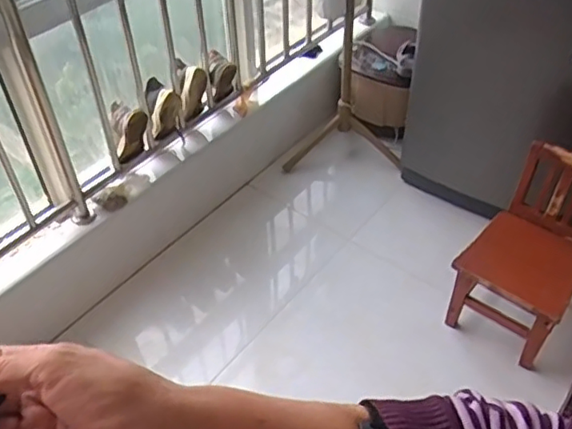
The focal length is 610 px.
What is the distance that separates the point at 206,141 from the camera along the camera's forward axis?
1964 mm

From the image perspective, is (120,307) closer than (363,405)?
No

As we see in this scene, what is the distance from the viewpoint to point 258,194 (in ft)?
7.134

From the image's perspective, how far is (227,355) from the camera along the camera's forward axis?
2.290 metres

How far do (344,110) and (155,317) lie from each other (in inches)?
37.59

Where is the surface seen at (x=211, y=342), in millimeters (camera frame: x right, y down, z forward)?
(-272, 467, 2227)

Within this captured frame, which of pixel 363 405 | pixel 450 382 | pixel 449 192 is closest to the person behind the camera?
pixel 363 405

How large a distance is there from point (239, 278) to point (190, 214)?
354 mm

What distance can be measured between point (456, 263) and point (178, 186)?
0.910 meters

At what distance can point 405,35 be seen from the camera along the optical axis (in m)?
2.101

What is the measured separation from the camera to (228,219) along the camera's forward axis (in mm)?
2161

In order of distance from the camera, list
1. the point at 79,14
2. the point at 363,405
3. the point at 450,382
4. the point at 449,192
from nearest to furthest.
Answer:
the point at 363,405 → the point at 79,14 → the point at 450,382 → the point at 449,192

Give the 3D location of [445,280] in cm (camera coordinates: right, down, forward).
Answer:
(46.8, 19.4, 177.0)

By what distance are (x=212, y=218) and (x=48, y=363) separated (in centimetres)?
182.7

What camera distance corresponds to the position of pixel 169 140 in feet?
5.881

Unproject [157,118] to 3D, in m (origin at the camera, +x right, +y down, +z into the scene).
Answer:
(-0.359, -0.269, 1.701)

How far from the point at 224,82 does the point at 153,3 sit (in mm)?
366

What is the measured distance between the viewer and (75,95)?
152.6 cm

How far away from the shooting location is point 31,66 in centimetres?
134.7

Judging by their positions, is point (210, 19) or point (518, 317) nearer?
point (518, 317)

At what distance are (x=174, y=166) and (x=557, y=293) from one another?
116.3 centimetres

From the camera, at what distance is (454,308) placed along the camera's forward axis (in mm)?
1659

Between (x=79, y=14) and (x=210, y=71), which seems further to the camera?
(x=210, y=71)
